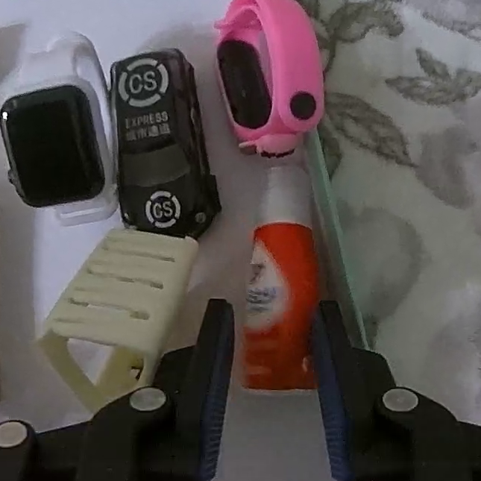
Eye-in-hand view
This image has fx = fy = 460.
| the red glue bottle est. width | 2 cm |
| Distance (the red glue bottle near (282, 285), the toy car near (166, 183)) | 5 cm |
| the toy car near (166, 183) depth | 15 cm |
